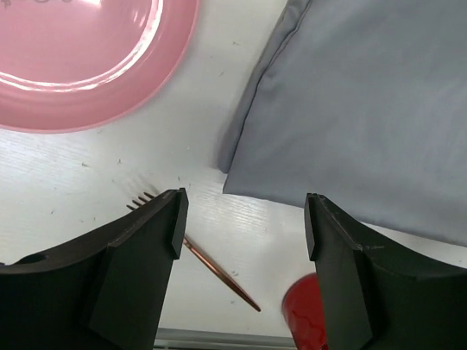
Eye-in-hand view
what's the side-to-side gap from the fingers to the fork at 214,267 Estimate: 1.5 inches to the left.
Is the gripper's aim off the plate at 76,29 by no more than 2 inches? (yes/no) No.
how much left or right till im lined up with the cloth at 395,90 Roughly 5.6 inches to the right for the cloth at 395,90.
